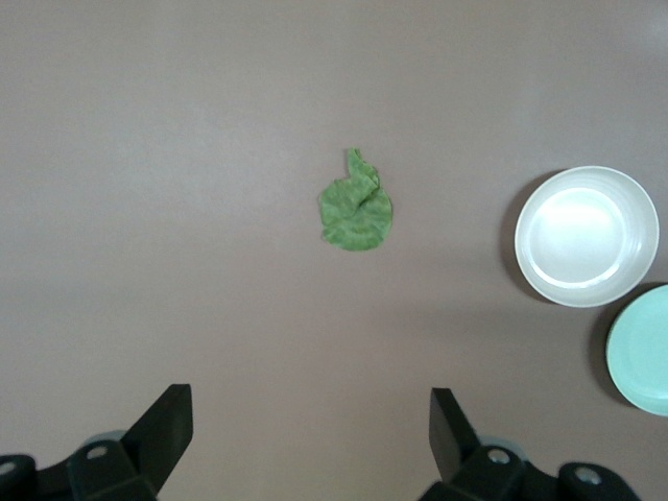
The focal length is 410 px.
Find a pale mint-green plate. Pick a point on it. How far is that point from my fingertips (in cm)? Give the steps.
Where the fingertips would meet: pixel (311, 408), depth ≈ 16.4 cm
Pale mint-green plate: pixel (639, 333), depth ≈ 58.9 cm
Forward = object depth − fingertip depth = 58.9 − 16.4 = 42.5 cm
Right of the fingertips ≈ 45.4 cm
Down from the fingertips ≈ 5.3 cm
Straight-line distance = √(forward² + right² + down²) = √(42.5² + 45.4² + 5.3²) = 62.4 cm
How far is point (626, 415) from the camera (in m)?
0.610
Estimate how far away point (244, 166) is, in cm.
58.4
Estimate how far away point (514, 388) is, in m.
0.611
